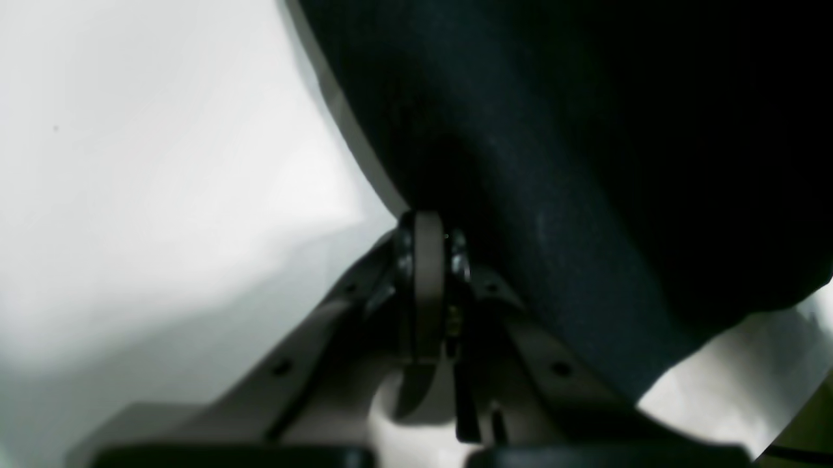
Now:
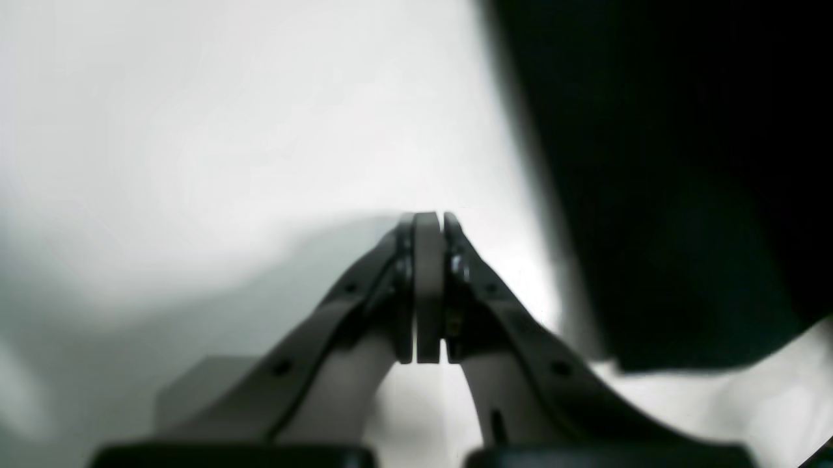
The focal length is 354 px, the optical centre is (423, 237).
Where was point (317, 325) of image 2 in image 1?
on the gripper
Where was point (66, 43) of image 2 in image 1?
out of view
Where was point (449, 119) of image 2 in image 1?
[255, 144]
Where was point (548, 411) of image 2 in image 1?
on the gripper
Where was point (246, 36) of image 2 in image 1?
out of view
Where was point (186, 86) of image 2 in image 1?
out of view
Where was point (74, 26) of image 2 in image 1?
out of view
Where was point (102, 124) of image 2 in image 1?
out of view
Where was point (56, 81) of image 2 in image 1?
out of view
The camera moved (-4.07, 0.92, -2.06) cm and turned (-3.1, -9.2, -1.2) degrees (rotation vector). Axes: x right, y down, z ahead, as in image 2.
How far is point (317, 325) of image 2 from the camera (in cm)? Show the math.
Same point in image 1: it moves with the camera, so can't triangulate
Depth ≈ 7.3 cm
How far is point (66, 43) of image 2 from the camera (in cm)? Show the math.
Same point in image 1: out of view, so can't triangulate
Depth ≈ 11.2 cm
